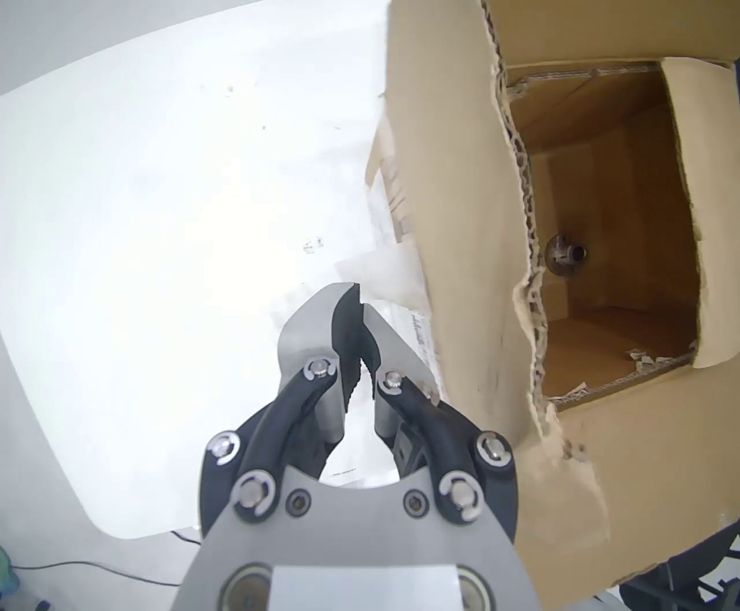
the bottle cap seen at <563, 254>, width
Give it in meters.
It measures about 0.048 m.
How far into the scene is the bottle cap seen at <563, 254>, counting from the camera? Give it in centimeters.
33.3 cm from the camera.
